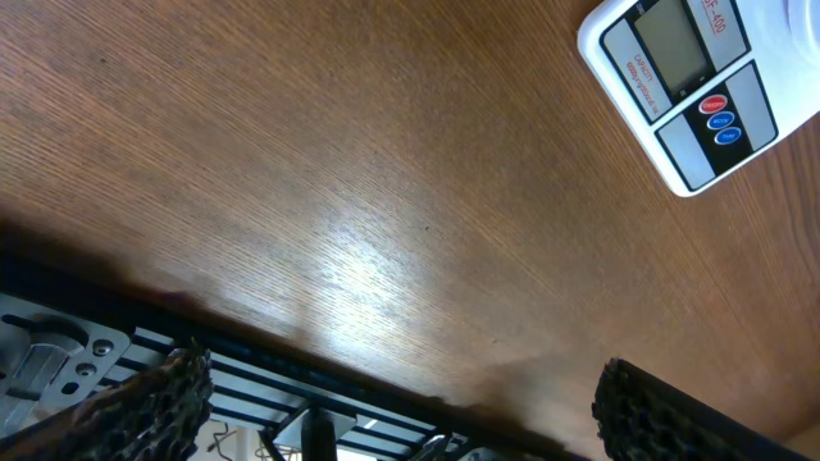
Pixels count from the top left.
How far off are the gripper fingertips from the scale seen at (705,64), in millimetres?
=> 227
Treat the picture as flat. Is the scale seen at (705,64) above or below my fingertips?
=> above
